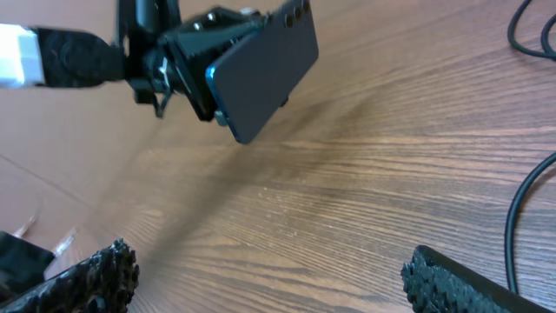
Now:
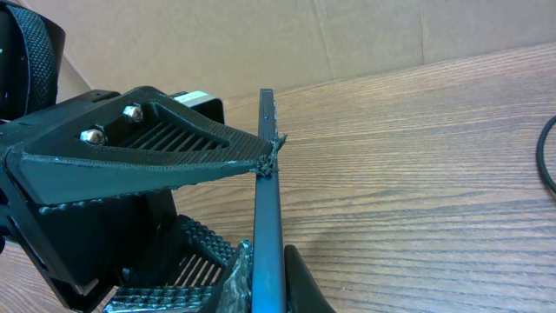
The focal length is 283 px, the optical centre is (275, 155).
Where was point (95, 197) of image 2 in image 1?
[203, 46]
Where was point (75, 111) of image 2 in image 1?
[192, 18]
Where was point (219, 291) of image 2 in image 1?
on the gripper
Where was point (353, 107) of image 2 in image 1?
[387, 15]
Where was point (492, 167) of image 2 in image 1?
[479, 35]
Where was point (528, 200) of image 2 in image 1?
[494, 52]
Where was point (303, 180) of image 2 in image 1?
[339, 76]
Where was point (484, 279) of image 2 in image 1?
[439, 107]
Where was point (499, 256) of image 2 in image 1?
[455, 92]
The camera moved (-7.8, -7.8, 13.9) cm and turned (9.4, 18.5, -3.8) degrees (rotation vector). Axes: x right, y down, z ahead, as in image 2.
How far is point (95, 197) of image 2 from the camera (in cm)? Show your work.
Same point in image 1: (203, 46)
Lens distortion: small
With the camera's turn undone = (203, 46) rotated by (-9.4, -18.5, 3.8) degrees = (107, 77)
Disparity in y = 77 - 197 = -120 px
Pixels from centre = 77 - 155 = -78 px
Depth = (focal length * move down - pixels from centre * move ahead) / disparity = (283 * (-7.8) - (-78) * 13.9) / (-120) = (-2207.4 - (-1084.2)) / (-120) = -1123.2 / (-120) = 9.4 cm
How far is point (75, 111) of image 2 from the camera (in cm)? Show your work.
Same point in image 1: (192, 18)
Lens distortion: small
With the camera's turn undone = (192, 18) rotated by (-9.4, -18.5, 3.8) degrees = (98, 47)
Disparity in y = 47 - 111 = -64 px
Pixels from centre = 47 - 155 = -108 px
Depth = (focal length * move down - pixels from centre * move ahead) / disparity = (283 * (-7.8) - (-108) * 13.9) / (-64) = (-2207.4 - (-1501.2)) / (-64) = -706.2 / (-64) = 11.0 cm
